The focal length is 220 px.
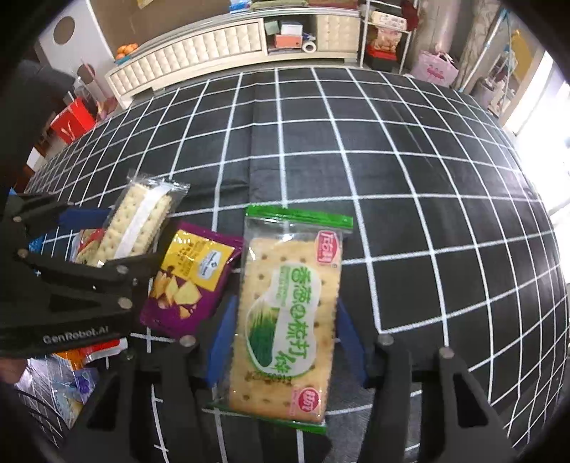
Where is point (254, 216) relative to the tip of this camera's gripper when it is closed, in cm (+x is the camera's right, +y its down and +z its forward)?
(-2.0, -5.2, 0.3)

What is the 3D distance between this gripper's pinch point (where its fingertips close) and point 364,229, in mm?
82

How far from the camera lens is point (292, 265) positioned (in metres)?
0.12

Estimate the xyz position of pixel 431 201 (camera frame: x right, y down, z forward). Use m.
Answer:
(0.136, -0.037, 0.168)

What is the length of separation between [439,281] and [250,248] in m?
0.15

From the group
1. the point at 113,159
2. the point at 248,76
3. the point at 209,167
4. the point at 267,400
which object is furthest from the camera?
the point at 248,76

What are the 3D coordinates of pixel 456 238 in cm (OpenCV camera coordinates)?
(15.4, -0.3, 15.3)

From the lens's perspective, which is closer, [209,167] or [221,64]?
[209,167]

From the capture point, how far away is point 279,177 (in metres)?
0.19

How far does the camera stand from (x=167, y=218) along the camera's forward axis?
0.536ft

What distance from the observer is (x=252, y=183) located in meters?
0.19

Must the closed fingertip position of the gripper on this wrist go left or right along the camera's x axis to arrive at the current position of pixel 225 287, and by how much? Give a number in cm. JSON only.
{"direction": "left", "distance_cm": 4.4}

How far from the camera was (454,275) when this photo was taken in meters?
0.14

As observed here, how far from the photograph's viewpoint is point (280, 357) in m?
0.10

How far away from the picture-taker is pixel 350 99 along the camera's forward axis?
0.23 m

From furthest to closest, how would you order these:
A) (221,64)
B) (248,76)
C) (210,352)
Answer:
(221,64) > (248,76) > (210,352)

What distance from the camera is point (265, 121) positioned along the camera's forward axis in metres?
0.22

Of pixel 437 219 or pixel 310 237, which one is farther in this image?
pixel 437 219

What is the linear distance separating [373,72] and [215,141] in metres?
0.29

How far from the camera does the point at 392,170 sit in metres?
0.18

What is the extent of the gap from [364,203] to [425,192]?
0.07m

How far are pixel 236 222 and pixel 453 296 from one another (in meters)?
0.19

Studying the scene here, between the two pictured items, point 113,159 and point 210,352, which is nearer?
point 210,352

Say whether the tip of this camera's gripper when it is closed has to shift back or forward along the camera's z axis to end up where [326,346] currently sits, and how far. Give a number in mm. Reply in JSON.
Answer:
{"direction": "back", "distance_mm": 30}

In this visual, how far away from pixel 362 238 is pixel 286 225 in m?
0.07

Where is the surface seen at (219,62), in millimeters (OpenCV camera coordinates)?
(-424, -1154, 999)

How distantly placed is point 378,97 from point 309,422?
35.0 centimetres
